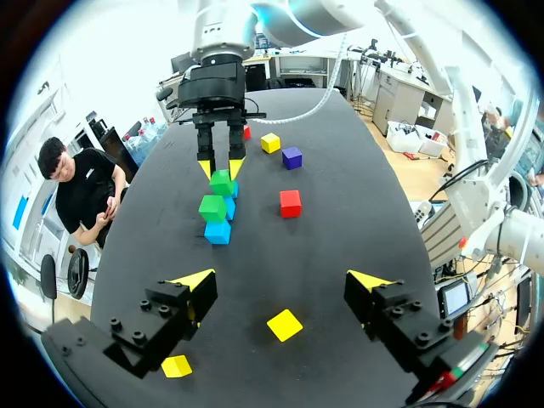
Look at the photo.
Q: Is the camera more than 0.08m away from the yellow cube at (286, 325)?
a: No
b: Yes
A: b
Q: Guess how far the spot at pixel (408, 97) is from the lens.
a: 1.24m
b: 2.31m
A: a
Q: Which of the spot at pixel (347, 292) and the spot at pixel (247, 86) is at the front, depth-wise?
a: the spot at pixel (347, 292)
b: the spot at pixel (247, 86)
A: a
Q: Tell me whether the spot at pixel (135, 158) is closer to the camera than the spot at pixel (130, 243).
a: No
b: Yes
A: a
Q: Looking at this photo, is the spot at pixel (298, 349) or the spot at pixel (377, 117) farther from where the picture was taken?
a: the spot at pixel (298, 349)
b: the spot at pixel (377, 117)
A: b
